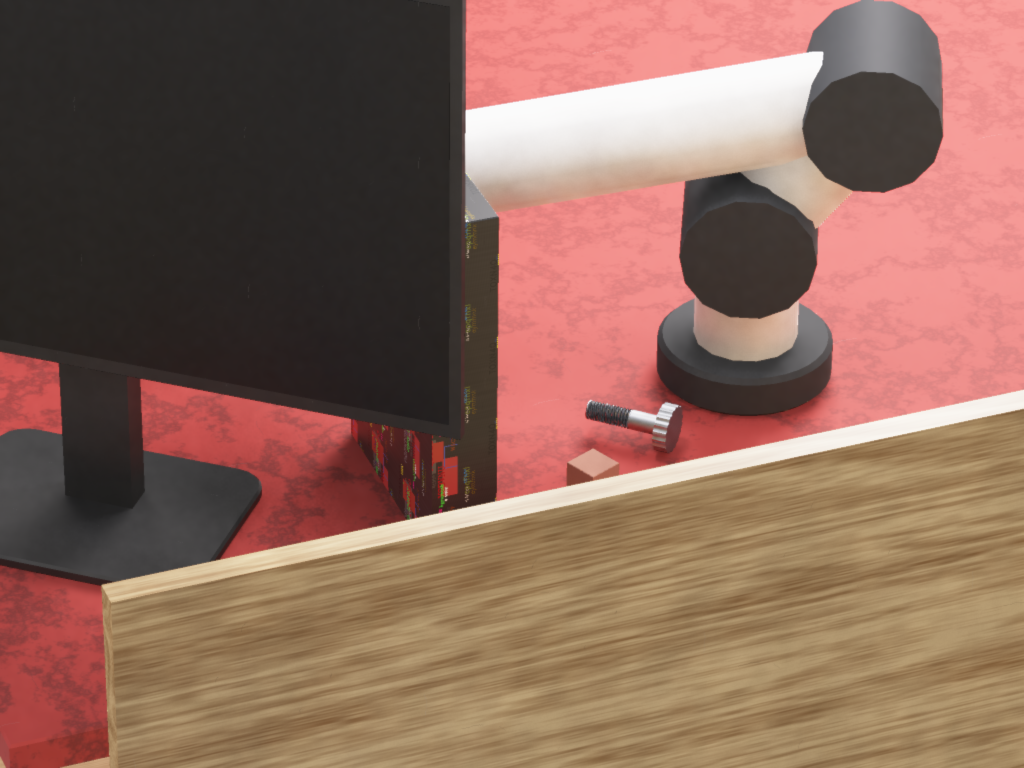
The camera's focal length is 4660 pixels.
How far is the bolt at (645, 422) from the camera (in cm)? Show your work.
Real size ~ 7.6 cm
Opposite edges: (586, 407), (680, 431)
Size in pixels = sqrt((680 - 586)**2 + (431 - 407)**2) = 97 px
Depth = focal length * real size / size in pixels = 4660 * 7.6 / 97 = 365.1 cm
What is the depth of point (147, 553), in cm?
348.1
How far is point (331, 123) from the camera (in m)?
3.28
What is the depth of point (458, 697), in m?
3.00
